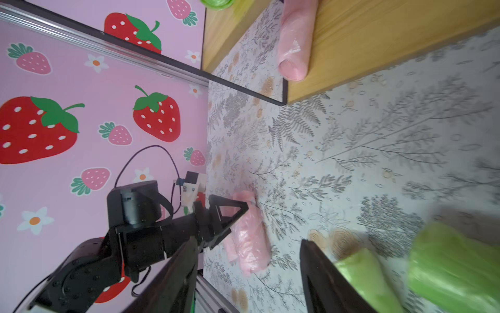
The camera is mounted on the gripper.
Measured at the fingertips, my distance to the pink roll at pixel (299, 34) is 28.0 centimetres.
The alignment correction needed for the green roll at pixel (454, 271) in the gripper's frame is 14.6 centimetres right and 3.7 centimetres down.
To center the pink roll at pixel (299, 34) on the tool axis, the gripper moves 7.6 centimetres right and 11.9 centimetres up.
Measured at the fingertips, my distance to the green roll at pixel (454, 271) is 15.1 centimetres.
